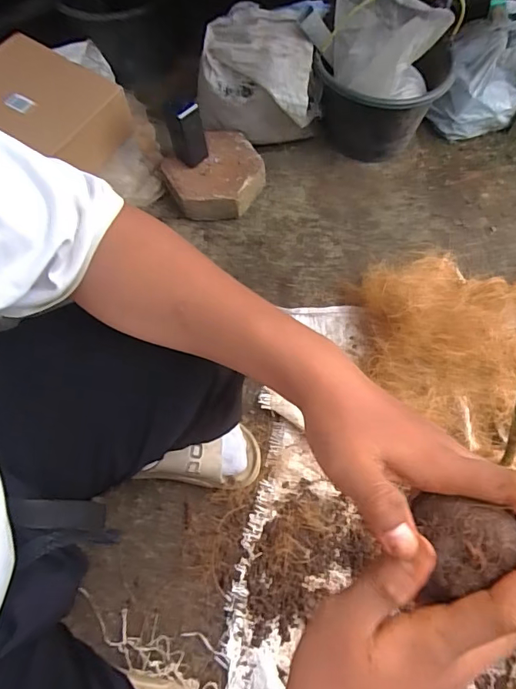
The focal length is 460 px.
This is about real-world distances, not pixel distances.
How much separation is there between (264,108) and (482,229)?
53.4cm

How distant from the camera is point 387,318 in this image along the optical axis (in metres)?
0.789

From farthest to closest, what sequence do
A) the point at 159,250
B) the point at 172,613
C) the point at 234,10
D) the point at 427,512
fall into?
the point at 234,10 > the point at 172,613 > the point at 159,250 > the point at 427,512

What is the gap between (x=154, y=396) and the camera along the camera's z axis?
481 millimetres

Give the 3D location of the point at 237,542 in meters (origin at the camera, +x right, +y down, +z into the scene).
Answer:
(-0.031, 0.309, 0.748)

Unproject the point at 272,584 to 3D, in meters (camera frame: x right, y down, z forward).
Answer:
(0.024, 0.362, 0.719)

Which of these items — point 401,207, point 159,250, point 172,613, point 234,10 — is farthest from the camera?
point 401,207

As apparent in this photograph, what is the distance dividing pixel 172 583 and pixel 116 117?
2.797ft

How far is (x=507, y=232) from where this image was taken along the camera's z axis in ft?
3.189

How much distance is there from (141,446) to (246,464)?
0.329 metres

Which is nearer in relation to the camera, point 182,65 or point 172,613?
point 172,613

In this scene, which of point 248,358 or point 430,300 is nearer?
point 248,358

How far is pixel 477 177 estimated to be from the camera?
1.035 metres

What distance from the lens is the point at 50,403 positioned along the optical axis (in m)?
0.458

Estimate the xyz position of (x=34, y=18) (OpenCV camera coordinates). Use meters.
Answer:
(-0.469, -0.688, 0.985)

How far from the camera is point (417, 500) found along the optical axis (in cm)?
25.3

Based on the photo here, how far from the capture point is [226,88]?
3.036 ft

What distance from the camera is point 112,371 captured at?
0.472m

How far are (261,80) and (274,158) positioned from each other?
20.4 centimetres

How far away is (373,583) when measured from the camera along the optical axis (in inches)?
9.08

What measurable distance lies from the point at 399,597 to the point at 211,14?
105.9cm

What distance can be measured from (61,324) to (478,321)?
2.154 feet

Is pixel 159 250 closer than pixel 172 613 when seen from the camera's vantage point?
Yes
